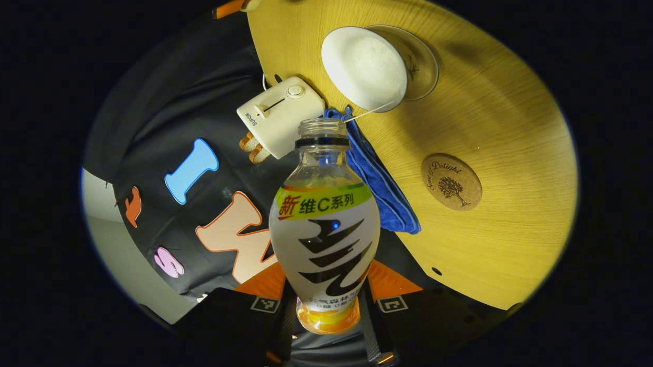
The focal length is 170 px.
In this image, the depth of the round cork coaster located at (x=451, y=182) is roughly 18.6 centimetres.
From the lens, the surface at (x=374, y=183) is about 37.0 centimetres away.
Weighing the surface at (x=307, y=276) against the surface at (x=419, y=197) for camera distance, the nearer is the surface at (x=307, y=276).
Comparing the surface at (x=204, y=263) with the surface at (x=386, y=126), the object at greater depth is the surface at (x=204, y=263).
